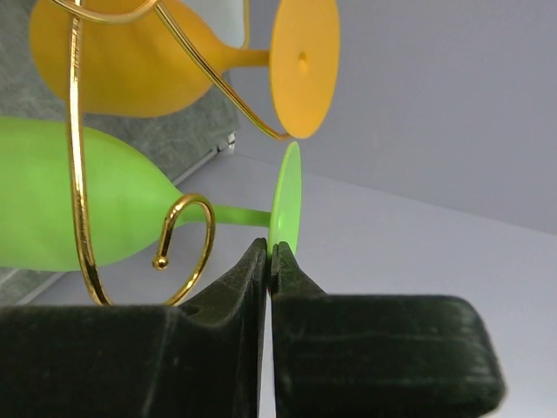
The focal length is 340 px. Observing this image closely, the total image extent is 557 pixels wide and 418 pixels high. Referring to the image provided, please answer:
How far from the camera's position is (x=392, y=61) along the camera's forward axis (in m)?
0.467

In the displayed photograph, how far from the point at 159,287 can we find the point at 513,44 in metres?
0.529

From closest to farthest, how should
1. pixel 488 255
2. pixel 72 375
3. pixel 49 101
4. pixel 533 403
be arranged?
pixel 72 375, pixel 533 403, pixel 49 101, pixel 488 255

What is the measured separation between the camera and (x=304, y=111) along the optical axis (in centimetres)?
17.6

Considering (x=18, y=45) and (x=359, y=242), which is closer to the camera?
(x=18, y=45)

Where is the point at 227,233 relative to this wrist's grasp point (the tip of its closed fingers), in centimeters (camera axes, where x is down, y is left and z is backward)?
(2.6, 8.7, -38.5)

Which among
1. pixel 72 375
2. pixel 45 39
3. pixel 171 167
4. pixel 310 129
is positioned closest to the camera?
pixel 72 375

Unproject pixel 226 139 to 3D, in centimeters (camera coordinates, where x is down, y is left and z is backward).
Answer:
(-13.5, 11.8, -69.3)

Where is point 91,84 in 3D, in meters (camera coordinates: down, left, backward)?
(-0.077, 0.122, -0.215)

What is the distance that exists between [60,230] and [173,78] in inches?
4.14

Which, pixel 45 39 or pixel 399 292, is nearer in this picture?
pixel 45 39

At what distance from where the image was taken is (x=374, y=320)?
3.3cm

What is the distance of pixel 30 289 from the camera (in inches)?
16.50

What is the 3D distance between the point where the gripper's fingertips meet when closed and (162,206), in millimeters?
61

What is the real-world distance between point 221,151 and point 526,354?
58.1cm

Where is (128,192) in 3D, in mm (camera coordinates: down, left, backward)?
(-7, 72, -157)

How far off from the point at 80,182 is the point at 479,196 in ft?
1.738

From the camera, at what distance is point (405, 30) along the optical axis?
0.437m

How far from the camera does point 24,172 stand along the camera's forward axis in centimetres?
14.6

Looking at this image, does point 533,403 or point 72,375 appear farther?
point 533,403

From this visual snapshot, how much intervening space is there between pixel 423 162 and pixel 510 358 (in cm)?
28.2

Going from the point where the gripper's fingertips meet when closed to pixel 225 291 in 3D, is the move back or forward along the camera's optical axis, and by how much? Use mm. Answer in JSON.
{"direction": "back", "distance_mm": 62}

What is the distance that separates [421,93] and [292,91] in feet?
1.217

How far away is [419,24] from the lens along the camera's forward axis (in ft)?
1.395

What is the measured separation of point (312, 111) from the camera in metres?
0.184

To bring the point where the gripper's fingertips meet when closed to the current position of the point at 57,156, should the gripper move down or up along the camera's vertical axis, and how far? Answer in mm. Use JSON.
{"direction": "up", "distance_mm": 39}

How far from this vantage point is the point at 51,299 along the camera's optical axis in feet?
1.479
